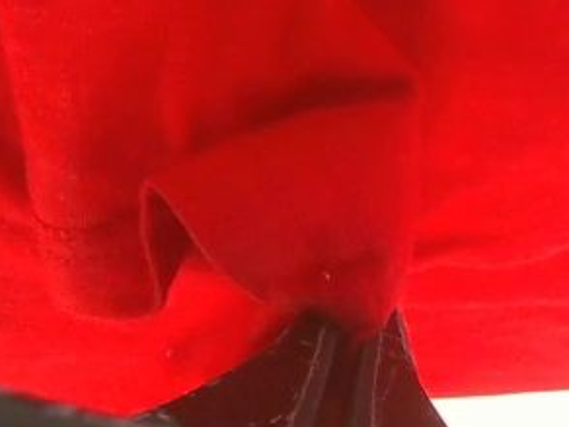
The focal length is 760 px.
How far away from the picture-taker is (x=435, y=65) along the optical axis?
152 mm

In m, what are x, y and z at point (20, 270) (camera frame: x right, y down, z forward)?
(-0.059, 0.012, 0.177)

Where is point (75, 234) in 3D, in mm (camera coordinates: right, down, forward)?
(-43, 4, 161)

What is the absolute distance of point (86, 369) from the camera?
209mm

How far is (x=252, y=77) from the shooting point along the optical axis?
144 mm

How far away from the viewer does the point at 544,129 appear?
163 millimetres

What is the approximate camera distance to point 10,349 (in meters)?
0.197

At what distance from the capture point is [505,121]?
6.38 inches

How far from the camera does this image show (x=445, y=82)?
0.156 metres

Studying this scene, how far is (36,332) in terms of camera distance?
0.193 metres
